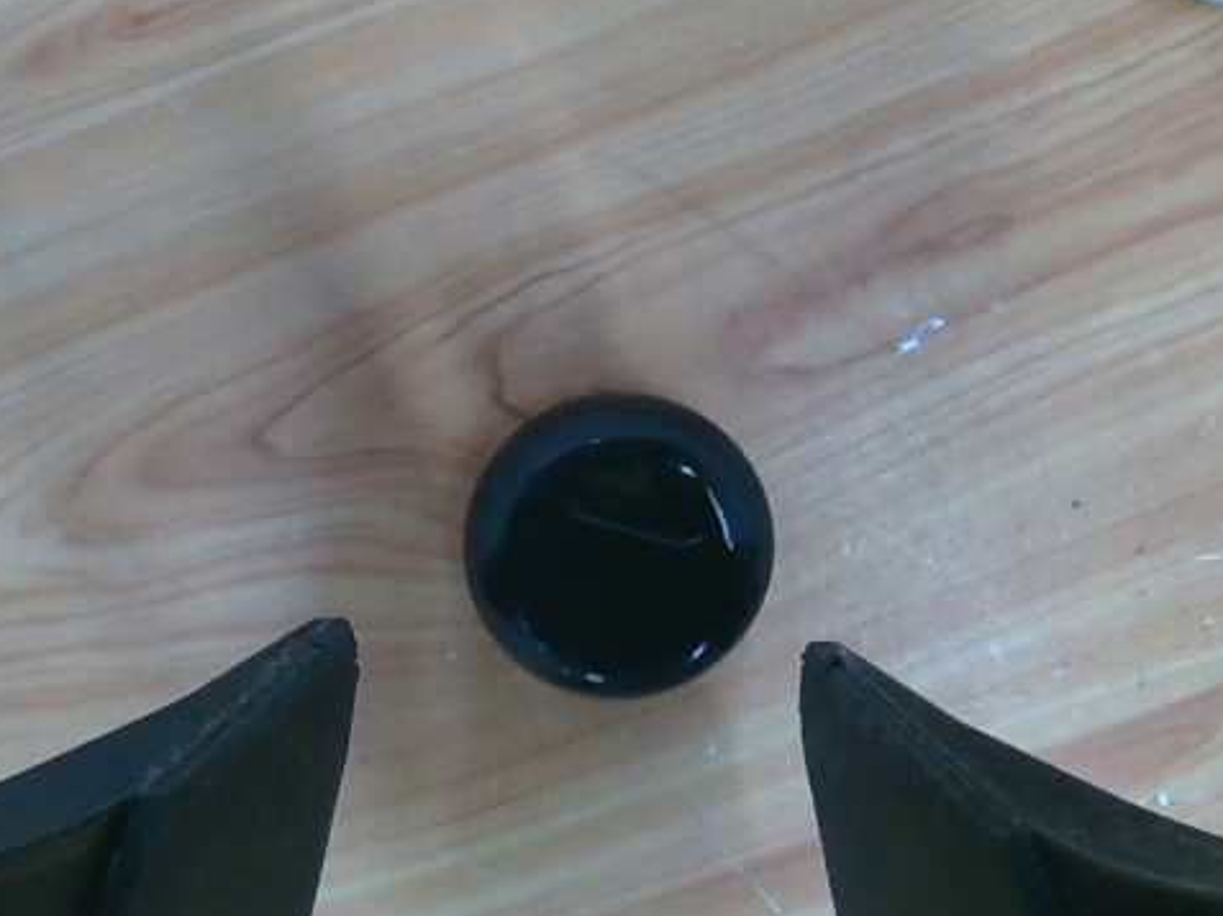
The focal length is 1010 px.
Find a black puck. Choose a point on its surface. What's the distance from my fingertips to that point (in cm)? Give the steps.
Where the fingertips would meet: pixel (569, 652), depth ~ 14.9 cm
Black puck: pixel (619, 545), depth ~ 15.4 cm
Ahead = object depth - fingertip depth = 15.4 - 14.9 = 0.5 cm
Right of the fingertips ~ 0.8 cm
Down from the fingertips ~ -1.6 cm
Straight-line distance = sqrt(ahead**2 + right**2 + down**2) = sqrt(0.5**2 + 0.8**2 + (-1.6)**2) = 1.9 cm
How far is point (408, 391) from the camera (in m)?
0.17
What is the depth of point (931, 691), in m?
0.18
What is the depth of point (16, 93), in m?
0.16
